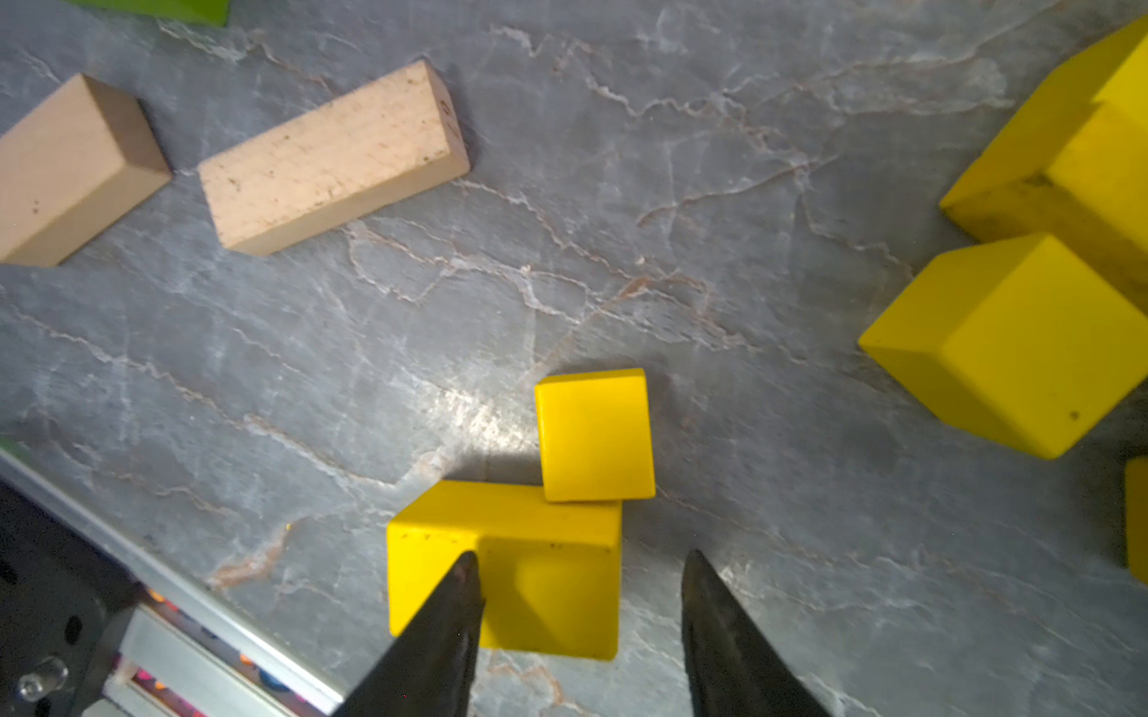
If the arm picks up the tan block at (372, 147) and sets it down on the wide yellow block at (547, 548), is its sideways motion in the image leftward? No
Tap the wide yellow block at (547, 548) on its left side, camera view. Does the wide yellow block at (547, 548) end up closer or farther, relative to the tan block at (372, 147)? Farther
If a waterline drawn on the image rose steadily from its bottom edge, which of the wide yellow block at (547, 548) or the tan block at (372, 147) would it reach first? The wide yellow block
